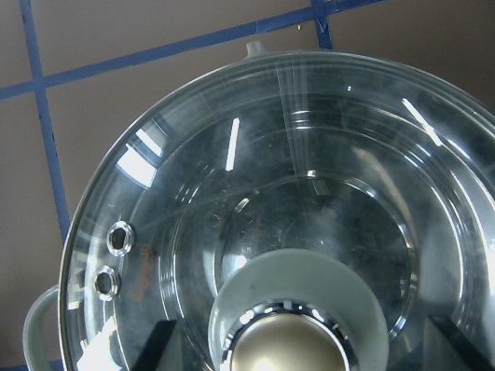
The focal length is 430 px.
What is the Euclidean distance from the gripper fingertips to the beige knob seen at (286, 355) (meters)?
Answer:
approximately 0.023 m
